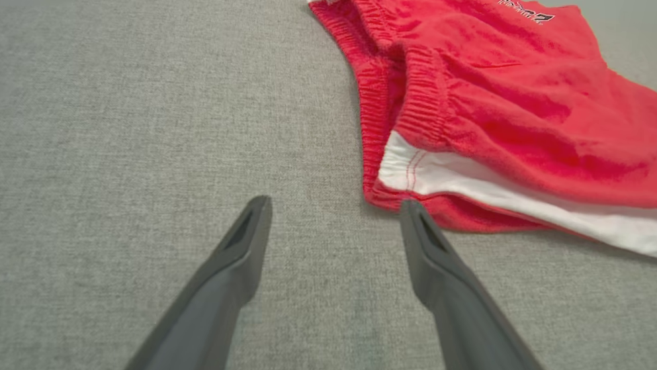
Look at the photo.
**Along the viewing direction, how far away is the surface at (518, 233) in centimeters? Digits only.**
15.0

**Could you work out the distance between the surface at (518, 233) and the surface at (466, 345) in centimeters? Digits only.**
10.8

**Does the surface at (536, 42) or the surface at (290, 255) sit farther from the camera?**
surface at (536, 42)

